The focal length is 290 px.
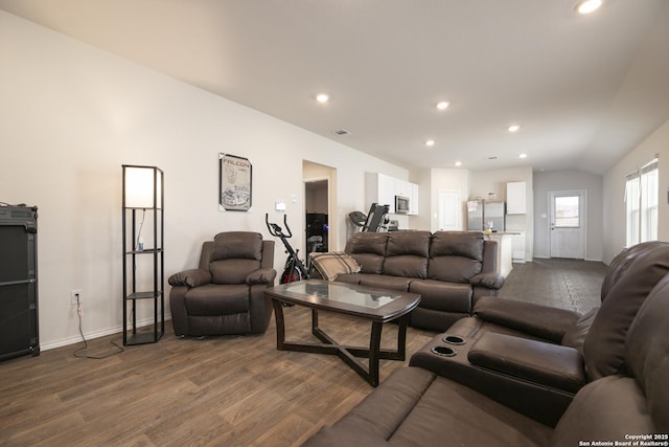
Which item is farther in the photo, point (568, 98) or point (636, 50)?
point (568, 98)

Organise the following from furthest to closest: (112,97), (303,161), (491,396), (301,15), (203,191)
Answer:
(303,161)
(203,191)
(112,97)
(301,15)
(491,396)

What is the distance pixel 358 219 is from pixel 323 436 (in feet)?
16.7

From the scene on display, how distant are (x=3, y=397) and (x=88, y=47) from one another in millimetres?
2848

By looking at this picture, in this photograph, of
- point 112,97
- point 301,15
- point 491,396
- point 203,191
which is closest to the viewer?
point 491,396

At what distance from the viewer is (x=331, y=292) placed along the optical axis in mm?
2410

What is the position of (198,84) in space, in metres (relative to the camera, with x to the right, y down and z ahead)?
(-1.60, -1.64, 3.39)

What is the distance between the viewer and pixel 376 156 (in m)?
6.77

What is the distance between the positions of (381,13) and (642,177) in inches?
224

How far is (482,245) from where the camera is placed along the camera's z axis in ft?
10.6

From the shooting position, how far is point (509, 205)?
322 inches

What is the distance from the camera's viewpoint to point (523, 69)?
3.01 metres

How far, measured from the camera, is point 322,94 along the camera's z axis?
3619 millimetres

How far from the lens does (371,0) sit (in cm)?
210

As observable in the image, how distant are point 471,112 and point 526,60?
4.40ft

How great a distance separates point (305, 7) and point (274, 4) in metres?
0.23

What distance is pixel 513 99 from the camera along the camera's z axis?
3.74m

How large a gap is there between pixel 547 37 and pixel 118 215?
4276mm

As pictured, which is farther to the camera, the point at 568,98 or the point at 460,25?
the point at 568,98

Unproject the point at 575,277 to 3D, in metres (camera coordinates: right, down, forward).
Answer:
(4.75, 1.07, 5.68)

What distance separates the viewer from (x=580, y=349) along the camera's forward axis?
122 centimetres

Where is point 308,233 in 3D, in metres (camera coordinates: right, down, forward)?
(-0.57, 0.23, 6.40)

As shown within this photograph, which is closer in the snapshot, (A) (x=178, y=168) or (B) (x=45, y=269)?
(B) (x=45, y=269)
